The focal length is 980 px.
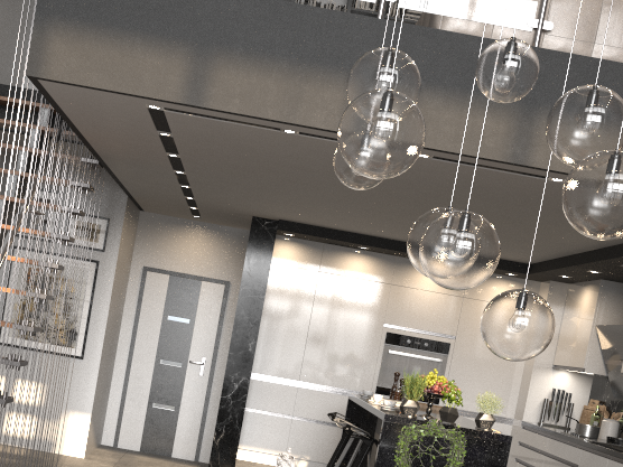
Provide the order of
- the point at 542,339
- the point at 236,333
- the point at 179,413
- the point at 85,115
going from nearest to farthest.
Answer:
the point at 542,339, the point at 85,115, the point at 236,333, the point at 179,413

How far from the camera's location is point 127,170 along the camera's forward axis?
803 cm

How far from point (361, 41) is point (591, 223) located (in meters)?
2.83

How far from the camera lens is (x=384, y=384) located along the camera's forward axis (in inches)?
389

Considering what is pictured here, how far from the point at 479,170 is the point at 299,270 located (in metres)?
4.46

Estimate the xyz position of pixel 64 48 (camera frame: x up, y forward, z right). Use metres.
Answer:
(0.94, 5.21, -1.28)

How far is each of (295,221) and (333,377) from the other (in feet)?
5.43

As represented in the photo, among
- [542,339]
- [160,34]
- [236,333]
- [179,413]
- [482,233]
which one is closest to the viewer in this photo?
[482,233]

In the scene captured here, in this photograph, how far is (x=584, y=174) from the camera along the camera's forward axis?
2.71m

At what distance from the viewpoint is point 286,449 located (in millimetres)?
9757

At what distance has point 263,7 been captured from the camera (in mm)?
5311

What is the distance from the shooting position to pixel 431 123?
5.31 metres

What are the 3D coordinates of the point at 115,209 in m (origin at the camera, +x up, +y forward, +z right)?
(0.23, 9.75, -1.93)

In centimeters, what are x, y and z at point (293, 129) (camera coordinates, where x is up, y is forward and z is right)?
(54, 541, -10)

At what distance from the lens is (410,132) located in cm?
267

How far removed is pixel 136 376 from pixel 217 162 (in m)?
4.56

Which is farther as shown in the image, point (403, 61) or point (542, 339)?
point (542, 339)

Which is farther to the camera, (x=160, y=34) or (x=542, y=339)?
(x=160, y=34)

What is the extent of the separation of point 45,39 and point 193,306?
5933mm

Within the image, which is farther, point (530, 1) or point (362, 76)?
point (530, 1)

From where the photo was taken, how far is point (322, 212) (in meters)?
8.50

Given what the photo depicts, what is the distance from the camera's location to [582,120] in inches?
117

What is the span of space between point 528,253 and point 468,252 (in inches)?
242
